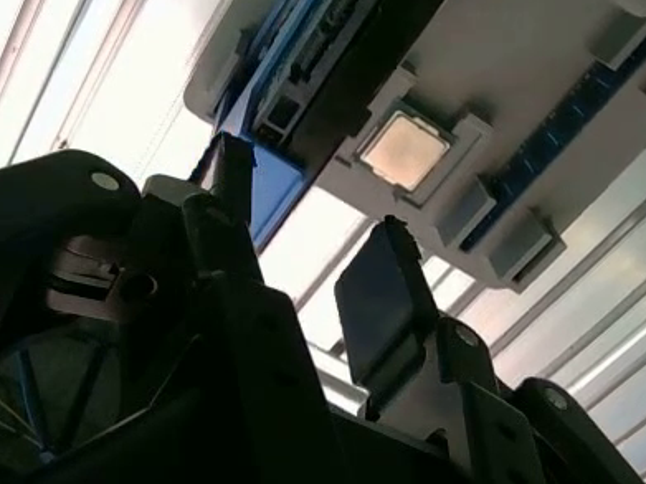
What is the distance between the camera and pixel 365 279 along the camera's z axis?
0.15 metres

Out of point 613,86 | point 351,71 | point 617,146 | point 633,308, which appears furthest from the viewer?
point 633,308

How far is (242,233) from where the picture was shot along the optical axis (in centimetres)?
11.5

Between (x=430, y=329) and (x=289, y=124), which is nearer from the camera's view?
(x=430, y=329)

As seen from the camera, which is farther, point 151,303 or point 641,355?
point 641,355

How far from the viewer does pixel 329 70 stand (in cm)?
16.4

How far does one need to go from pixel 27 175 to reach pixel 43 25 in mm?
243

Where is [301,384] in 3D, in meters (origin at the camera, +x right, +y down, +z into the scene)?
(-0.003, 0.018, 0.083)

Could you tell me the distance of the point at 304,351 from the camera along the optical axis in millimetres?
89

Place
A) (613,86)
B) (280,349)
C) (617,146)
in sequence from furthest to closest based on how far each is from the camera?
(617,146), (613,86), (280,349)

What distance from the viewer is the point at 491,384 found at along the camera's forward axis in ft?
0.39

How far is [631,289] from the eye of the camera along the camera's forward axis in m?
0.39

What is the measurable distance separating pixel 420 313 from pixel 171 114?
0.23m

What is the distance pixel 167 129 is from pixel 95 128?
1.50 inches

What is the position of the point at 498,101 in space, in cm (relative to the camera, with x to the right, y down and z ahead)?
(8.3, -6.7, 32.2)

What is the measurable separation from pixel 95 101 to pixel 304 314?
6.71 inches

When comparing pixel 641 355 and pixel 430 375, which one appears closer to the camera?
pixel 430 375

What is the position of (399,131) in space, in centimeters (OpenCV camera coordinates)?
(3.5, -5.2, 31.5)

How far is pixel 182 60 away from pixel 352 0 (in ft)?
0.58

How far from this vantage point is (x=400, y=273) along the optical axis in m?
0.14

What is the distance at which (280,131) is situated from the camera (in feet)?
0.56

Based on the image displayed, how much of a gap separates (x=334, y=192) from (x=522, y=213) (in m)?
0.10

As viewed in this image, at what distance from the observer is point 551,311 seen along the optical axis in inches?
15.68
